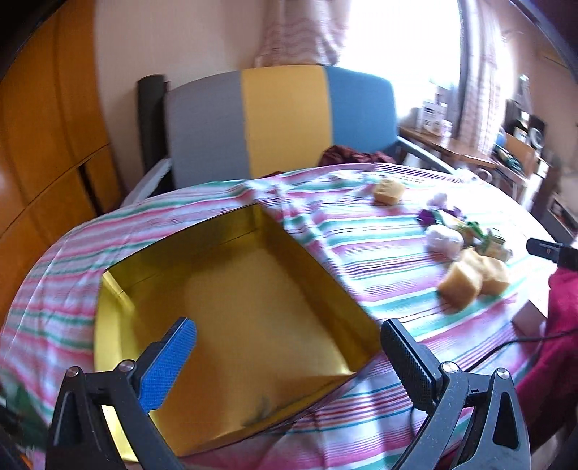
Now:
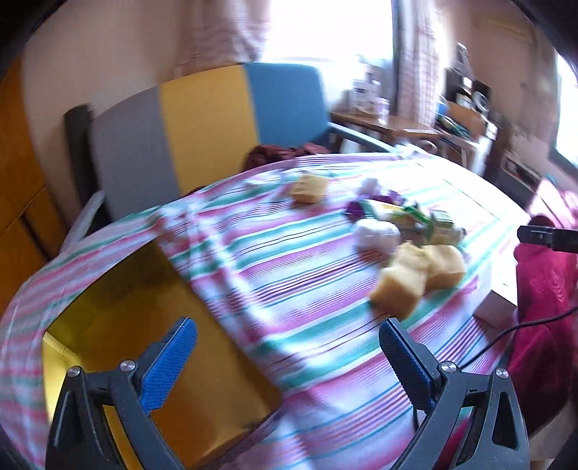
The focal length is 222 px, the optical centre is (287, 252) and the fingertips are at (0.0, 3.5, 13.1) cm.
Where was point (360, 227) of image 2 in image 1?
[432, 231]
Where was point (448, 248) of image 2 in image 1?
[498, 262]
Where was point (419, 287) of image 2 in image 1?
[478, 285]
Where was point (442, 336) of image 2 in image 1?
[488, 331]
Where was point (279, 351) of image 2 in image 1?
[367, 315]
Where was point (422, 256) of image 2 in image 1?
[480, 261]
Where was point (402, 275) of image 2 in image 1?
[467, 271]
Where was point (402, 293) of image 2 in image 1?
[465, 286]
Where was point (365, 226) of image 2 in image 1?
[437, 231]
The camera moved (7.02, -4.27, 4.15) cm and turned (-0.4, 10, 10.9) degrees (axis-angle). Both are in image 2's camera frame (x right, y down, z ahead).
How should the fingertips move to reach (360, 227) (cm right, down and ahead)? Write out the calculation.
In image 1: (432, 231)
Lens distortion: too large to triangulate
Estimated depth: about 31.0 cm
Right of the camera: about 10.6 cm
Down from the camera: about -3.6 cm
From the fingertips = (right, down, depth) - fingertips = (10.6, -3.6, 31.0) - (0.0, 3.5, 13.1) = (10.6, -7.1, 17.9) cm
If I closed now, would that point be between the fingertips? no
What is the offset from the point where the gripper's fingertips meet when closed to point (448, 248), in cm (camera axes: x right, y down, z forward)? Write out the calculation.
In image 1: (498, 262)
Lens distortion: too large to triangulate
Estimated depth: about 25.9 cm
Right of the camera: about 23.2 cm
Down from the camera: about -0.6 cm
From the fingertips = (right, down, depth) - fingertips = (23.2, -0.6, 25.9) - (0.0, 3.5, 13.1) = (23.2, -4.1, 12.8) cm
If I closed now, would that point be between the fingertips? no
